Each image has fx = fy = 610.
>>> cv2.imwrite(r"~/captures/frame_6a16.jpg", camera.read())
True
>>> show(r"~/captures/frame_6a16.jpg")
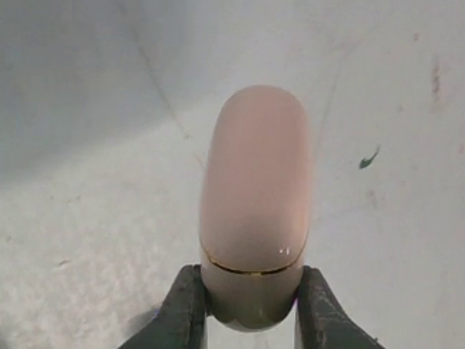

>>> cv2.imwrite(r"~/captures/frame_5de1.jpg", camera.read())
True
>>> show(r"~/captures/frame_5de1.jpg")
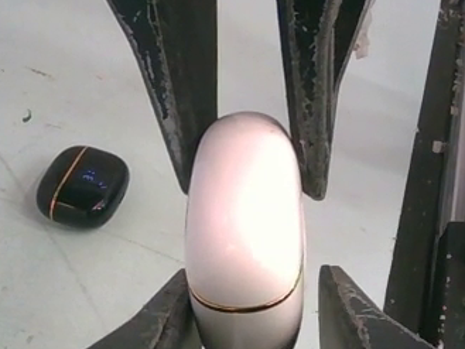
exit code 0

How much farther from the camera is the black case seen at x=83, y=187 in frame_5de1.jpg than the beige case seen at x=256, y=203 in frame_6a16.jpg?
222mm
